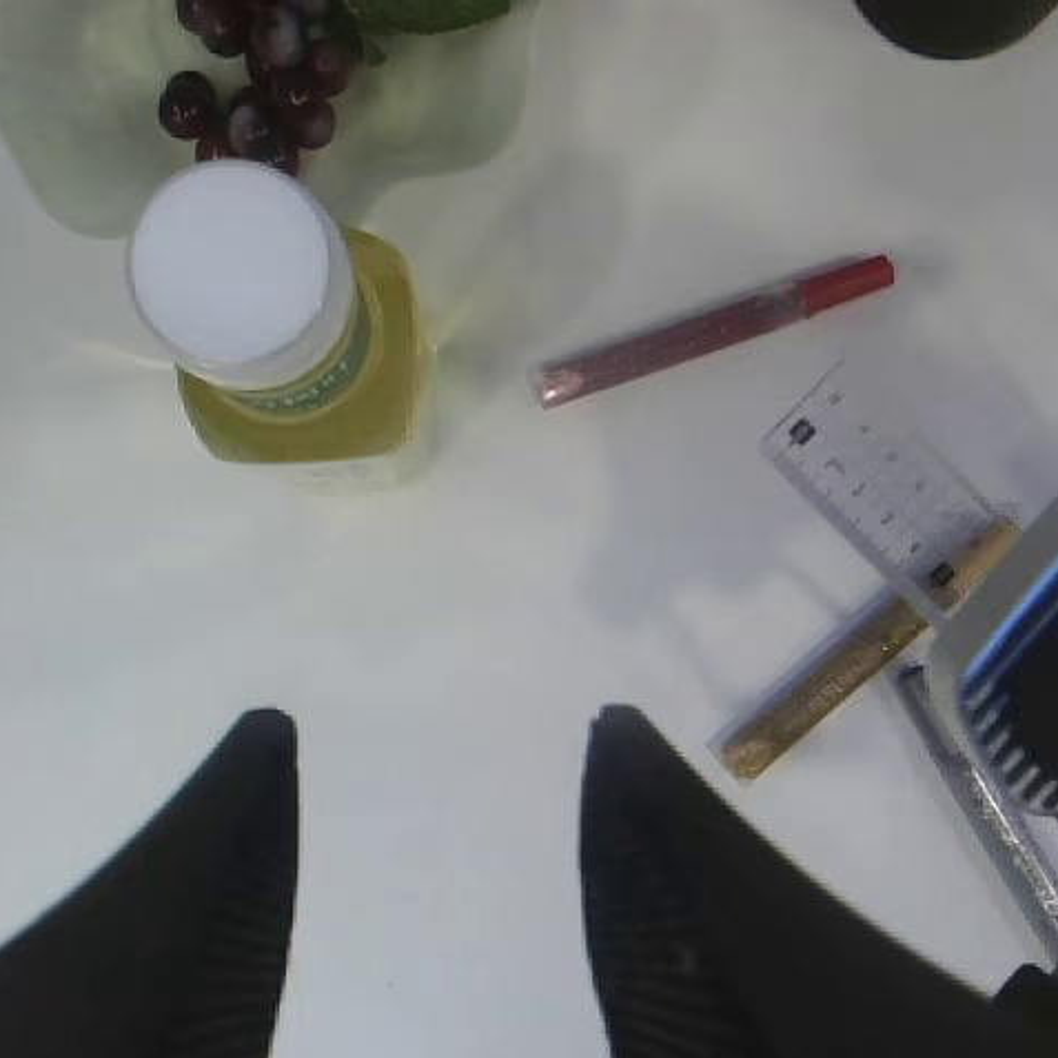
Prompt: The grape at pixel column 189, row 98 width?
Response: 19 mm wide.

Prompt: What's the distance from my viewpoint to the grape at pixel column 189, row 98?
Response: 379 mm.

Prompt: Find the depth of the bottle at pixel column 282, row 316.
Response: 198 mm or so.

